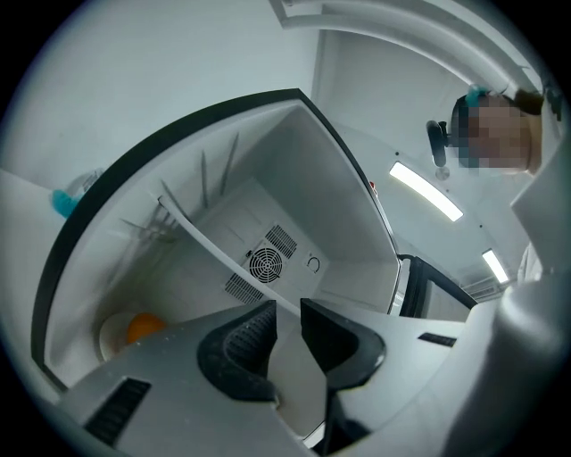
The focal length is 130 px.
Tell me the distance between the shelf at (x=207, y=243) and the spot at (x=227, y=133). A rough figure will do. approximately 4 inches
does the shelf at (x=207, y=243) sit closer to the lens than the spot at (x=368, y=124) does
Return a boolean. true
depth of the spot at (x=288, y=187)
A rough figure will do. approximately 11 inches
